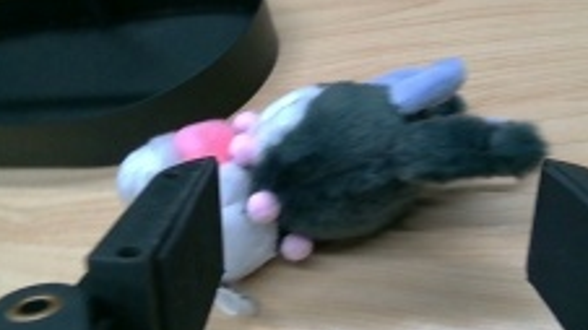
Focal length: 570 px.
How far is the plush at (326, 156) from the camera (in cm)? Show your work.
True size ≈ 5.5 cm
Edges: (293, 92), (367, 235)
Size in pixels = √((367 - 293)² + (235 - 92)²) = 161 px
Distance from the camera = focal length × true size / size in pixels = 570 × 5.5 / 161 = 19.5 cm
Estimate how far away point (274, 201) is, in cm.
18.3
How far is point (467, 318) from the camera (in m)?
0.172
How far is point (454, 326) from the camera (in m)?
0.172
